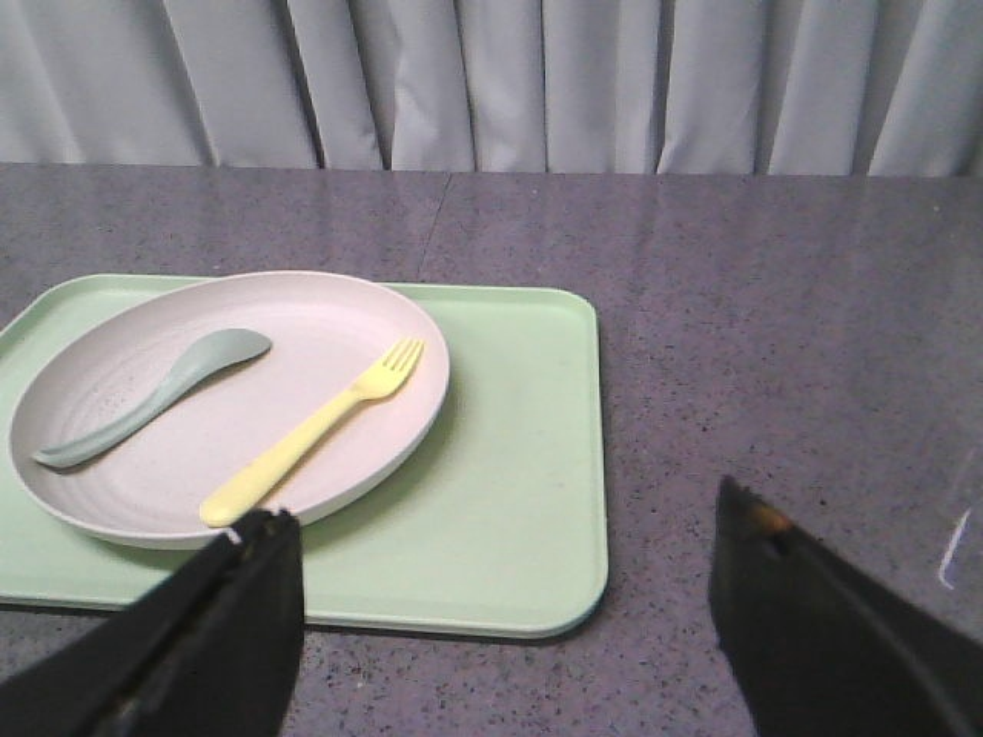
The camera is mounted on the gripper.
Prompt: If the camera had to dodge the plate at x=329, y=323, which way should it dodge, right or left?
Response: right

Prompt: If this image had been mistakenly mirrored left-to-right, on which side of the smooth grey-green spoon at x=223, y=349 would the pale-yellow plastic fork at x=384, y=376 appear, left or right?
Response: left

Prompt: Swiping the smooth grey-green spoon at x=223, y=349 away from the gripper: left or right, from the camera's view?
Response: left

